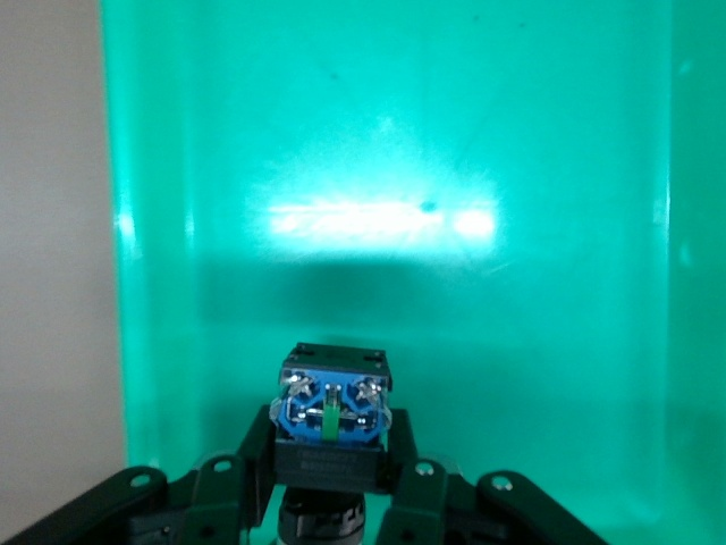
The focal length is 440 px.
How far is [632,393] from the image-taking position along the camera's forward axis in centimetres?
19.5

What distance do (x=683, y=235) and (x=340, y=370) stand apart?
0.161m

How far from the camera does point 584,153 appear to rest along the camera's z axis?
0.190 metres

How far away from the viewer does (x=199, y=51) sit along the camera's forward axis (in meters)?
0.189

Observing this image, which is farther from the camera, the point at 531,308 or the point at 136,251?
the point at 531,308

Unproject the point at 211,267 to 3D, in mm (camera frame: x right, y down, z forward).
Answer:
(-68, -3, 193)

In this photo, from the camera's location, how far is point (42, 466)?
0.655 feet

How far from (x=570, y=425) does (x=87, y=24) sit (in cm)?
27.6

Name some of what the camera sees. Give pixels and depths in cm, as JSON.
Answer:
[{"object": "button", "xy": [330, 424], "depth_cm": 13.3}]

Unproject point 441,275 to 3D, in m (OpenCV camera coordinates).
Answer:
(0.033, 0.000, 0.193)

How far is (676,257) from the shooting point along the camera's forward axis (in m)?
0.190

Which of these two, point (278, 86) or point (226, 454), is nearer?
point (226, 454)

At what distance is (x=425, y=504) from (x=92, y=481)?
0.178 m

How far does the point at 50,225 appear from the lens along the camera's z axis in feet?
0.636

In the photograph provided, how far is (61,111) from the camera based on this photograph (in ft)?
0.628

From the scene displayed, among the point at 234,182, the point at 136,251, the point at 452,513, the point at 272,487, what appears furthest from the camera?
the point at 234,182

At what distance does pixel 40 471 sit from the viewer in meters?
0.200

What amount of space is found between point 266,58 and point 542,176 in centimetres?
13.1
